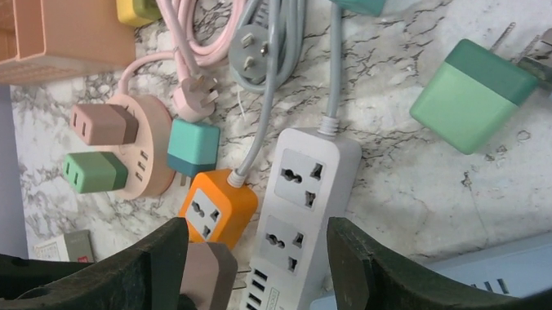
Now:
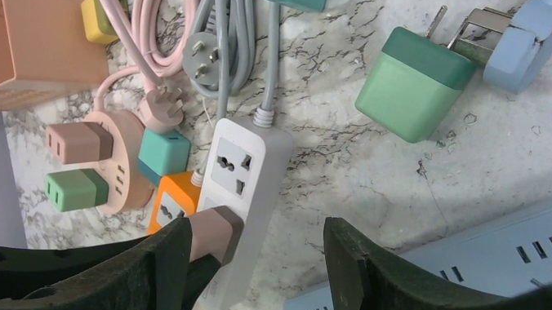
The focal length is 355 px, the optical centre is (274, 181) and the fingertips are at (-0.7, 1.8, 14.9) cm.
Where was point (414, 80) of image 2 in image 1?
[477, 93]
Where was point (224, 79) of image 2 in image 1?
[273, 75]
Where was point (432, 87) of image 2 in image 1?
[495, 102]
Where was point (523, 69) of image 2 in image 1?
out of view
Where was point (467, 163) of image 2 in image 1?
[515, 178]
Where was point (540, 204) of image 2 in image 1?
out of view
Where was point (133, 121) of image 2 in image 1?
[159, 108]
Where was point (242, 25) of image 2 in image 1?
[293, 22]
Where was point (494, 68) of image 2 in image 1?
out of view
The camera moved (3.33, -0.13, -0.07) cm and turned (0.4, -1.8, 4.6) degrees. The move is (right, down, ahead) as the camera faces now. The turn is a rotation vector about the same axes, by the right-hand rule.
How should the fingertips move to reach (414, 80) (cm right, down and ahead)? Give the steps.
In image 1: (477, 93)
Lens distortion: small
Without the rotation = (477, 93) rotated by (-0.4, 1.8, -4.6) degrees = (484, 77)
Parallax in x = 484 - 414 = 70 px
Pixels from centre = 484 - 274 = 210 px
Depth = (focal length × move right - pixels from centre × move ahead) / parallax = (355 × 3.33 - 210 × (-0.07)) / 70 = (1182.15 - (-14.7)) / 70 = 1196.85 / 70 = 17.1 cm
Right of the camera = (x - centre x) × depth / focal length = (414 - 274) × 17.1 / 355 = 6.7 cm
Down from the camera = (y - centre y) × depth / focal length = (80 - 181) × 17.1 / 355 = -4.9 cm
From the fingertips = (right, down, depth) - fingertips = (6.7, -4.9, 17.1) - (-0.7, 1.8, 14.9) = (7.4, -6.7, 2.2) cm
Between the fingers? no
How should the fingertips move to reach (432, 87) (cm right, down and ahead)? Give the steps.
In image 1: (495, 102)
Lens distortion: small
Without the rotation = (495, 102) rotated by (-0.4, 1.8, -4.6) degrees = (503, 85)
Parallax in x = 503 - 432 = 71 px
Pixels from centre = 503 - 274 = 229 px
Depth = (focal length × move right - pixels from centre × move ahead) / parallax = (355 × 3.33 - 229 × (-0.07)) / 71 = (1182.15 - (-16.03)) / 71 = 1198.18 / 71 = 16.9 cm
Right of the camera = (x - centre x) × depth / focal length = (432 - 274) × 16.9 / 355 = 7.5 cm
Down from the camera = (y - centre y) × depth / focal length = (87 - 181) × 16.9 / 355 = -4.5 cm
From the fingertips = (right, down, depth) - fingertips = (7.5, -4.5, 16.9) - (-0.7, 1.8, 14.9) = (8.2, -6.3, 2.0) cm
Between the fingers? no
